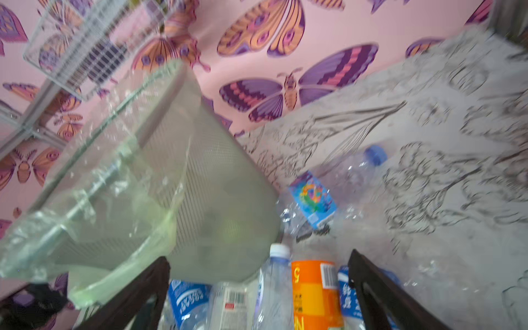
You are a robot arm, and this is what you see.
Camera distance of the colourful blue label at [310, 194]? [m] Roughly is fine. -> 0.29
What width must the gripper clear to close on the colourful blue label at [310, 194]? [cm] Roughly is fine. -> 5
